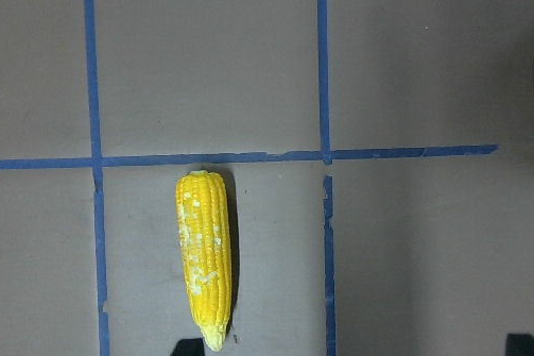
lateral correction for the corn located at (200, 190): left
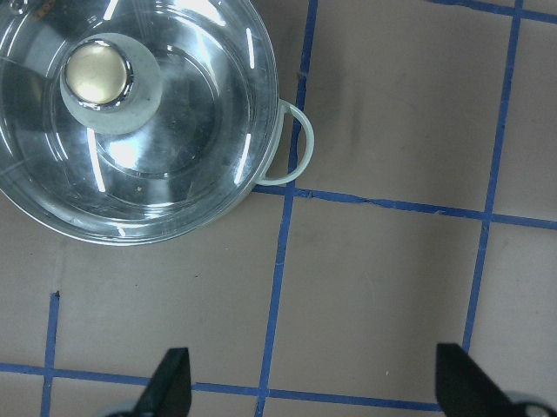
lateral correction for the pot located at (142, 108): left
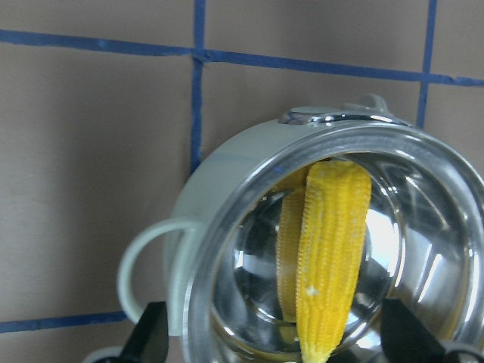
lateral correction for the pot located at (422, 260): right
